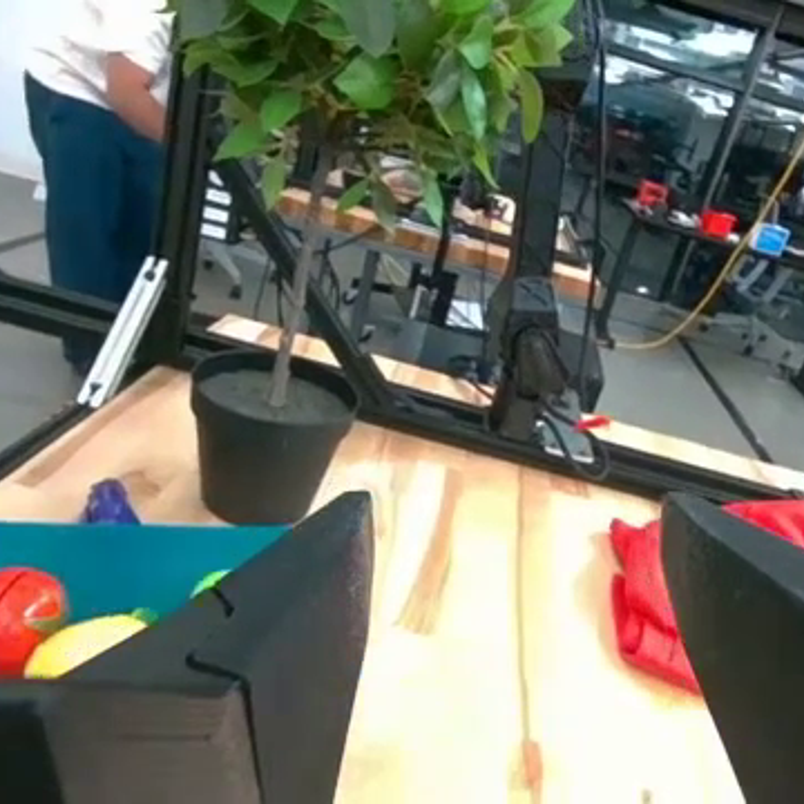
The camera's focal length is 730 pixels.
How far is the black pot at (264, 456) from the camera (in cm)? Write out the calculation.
Physical size: about 9.8 cm
Edges: (197, 437), (342, 437)
Apparent size = 342 - 197 = 145 px
Distance = focal length * physical size / apparent size = 730 * 9.8 / 145 = 49.3 cm
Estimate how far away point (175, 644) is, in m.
0.063
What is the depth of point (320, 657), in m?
0.077
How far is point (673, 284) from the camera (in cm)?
463.3
